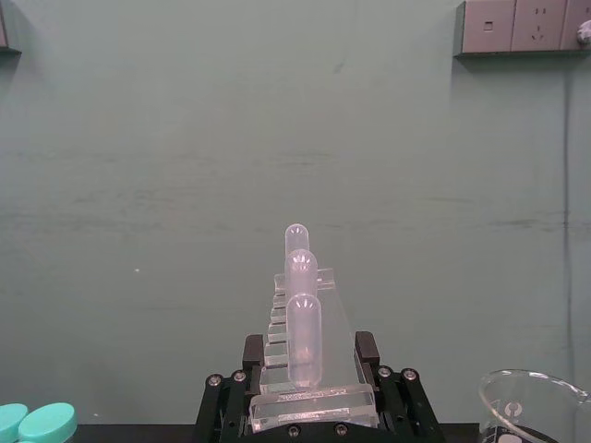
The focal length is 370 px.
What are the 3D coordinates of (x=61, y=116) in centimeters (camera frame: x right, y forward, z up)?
(-44.7, 69.2, 20.4)

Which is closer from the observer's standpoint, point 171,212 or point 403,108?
point 403,108

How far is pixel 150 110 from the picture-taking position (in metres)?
0.686

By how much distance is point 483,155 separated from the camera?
0.692 meters

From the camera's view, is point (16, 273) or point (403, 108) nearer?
point (403, 108)

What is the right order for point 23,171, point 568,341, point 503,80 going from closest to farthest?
point 503,80 < point 23,171 < point 568,341

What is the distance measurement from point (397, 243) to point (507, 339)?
337mm

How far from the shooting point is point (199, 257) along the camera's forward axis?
0.753m

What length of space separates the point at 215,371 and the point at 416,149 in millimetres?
641

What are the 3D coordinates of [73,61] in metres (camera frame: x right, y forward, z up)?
(-0.410, 0.670, 0.300)

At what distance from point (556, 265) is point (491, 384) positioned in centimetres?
56.4

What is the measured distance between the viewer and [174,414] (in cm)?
84.5

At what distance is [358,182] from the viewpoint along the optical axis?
0.707 metres

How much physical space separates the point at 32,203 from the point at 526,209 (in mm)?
988

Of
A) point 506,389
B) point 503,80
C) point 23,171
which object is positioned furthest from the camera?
point 23,171

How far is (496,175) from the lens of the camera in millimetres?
699

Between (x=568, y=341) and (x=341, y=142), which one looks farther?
(x=568, y=341)

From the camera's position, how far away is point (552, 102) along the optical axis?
2.200 feet

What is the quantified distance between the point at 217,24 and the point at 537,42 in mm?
561

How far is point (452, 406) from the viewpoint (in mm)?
837

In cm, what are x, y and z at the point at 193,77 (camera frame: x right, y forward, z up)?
(-18.6, 67.2, 27.0)

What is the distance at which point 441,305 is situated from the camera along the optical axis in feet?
2.518

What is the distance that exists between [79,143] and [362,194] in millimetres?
560
